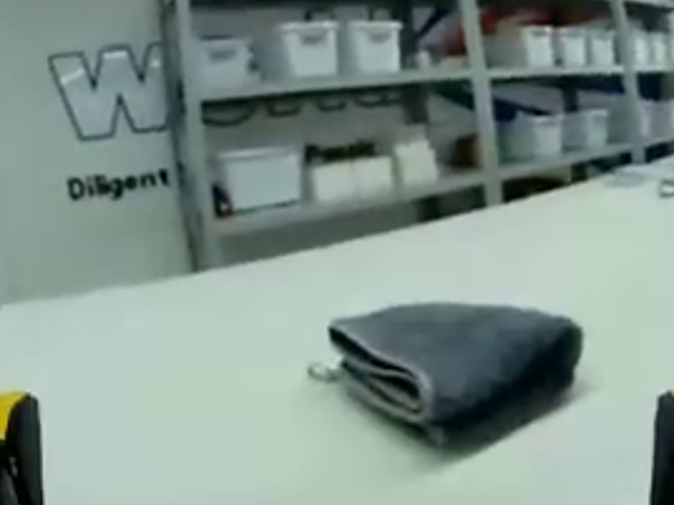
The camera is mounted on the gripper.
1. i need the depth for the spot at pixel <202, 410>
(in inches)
19.3 in.
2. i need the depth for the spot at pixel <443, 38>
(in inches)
130.1 in.
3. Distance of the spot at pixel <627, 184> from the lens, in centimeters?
137.0 cm.
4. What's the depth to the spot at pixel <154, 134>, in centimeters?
270.0 cm.
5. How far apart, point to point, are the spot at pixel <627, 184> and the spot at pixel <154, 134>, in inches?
90.5 in.
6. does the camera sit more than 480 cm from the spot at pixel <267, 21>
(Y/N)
N.
